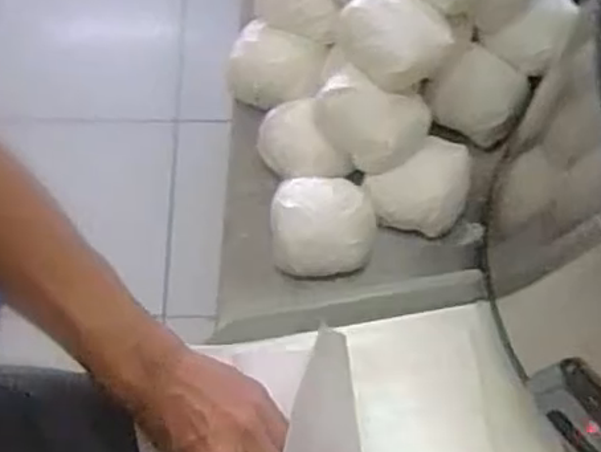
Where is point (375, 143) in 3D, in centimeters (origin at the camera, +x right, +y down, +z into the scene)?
(5.7, -6.2, 62.3)

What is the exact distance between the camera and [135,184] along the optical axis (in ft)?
6.63

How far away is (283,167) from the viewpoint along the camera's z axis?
669mm

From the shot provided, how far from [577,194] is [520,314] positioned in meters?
0.11

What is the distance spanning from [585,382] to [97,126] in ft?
5.41

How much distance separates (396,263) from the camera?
671mm

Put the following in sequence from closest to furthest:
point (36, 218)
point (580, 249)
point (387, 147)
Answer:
point (36, 218) < point (580, 249) < point (387, 147)

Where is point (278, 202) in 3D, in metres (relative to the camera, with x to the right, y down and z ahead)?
(-0.016, -0.018, 0.625)

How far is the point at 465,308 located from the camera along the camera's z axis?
0.64 m

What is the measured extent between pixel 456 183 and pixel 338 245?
4.72 inches

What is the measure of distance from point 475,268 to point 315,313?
13.1 centimetres

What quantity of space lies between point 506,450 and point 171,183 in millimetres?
1444

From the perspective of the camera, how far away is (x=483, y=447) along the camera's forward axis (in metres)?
0.61

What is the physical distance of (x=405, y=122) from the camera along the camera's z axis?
0.62 m

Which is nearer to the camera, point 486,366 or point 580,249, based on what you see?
point 580,249

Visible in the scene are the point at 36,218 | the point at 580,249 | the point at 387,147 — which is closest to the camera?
the point at 36,218

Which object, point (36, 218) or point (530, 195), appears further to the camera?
point (530, 195)

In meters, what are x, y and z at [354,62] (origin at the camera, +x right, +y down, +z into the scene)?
(0.042, -0.125, 0.632)

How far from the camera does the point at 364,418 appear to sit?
0.61 meters

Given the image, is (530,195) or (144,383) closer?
(144,383)

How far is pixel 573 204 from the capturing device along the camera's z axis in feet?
1.79

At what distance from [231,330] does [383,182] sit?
0.17 meters

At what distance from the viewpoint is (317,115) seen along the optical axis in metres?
0.64
